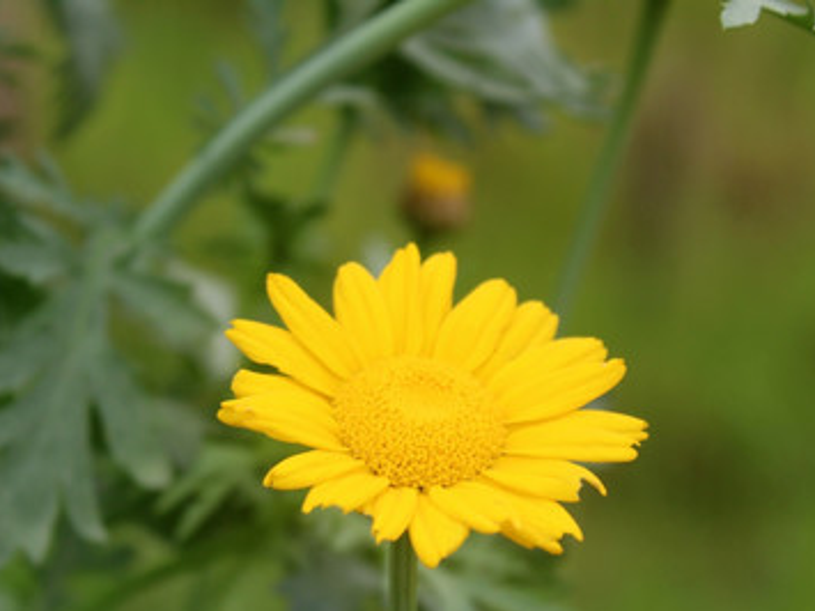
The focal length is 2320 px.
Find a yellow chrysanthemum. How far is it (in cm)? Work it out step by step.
Location: (430, 405)
Edge pixels: (233, 341), (632, 455)
Apparent size = √((632 - 233)² + (455 - 341)²) = 415 px
Physical size ≈ 4.6 cm
Distance = focal length · physical size / apparent size = 2320 · 4.6 / 415 = 25.7 cm
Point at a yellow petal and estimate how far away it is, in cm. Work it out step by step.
Location: (579, 437)
Edge pixels: (506, 444), (646, 435)
Apparent size = √((646 - 506)² + (444 - 435)²) = 140 px
Physical size ≈ 1.5 cm
Distance = focal length · physical size / apparent size = 2320 · 1.5 / 140 = 24.9 cm
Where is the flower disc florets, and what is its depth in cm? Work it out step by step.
Location: (418, 423)
Edge pixels: (334, 400), (503, 444)
Apparent size = √((503 - 334)² + (444 - 400)²) = 175 px
Physical size ≈ 1.9 cm
Distance = focal length · physical size / apparent size = 2320 · 1.9 / 175 = 25.2 cm
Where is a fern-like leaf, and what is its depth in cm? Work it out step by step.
Location: (65, 377)
Edge pixels: (37, 557), (92, 207)
Apparent size = √((92 - 37)² + (557 - 207)²) = 354 px
Physical size ≈ 5.0 cm
Distance = focal length · physical size / apparent size = 2320 · 5.0 / 354 = 32.8 cm
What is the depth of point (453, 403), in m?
0.256
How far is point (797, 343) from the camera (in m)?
0.597
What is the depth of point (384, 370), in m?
0.259
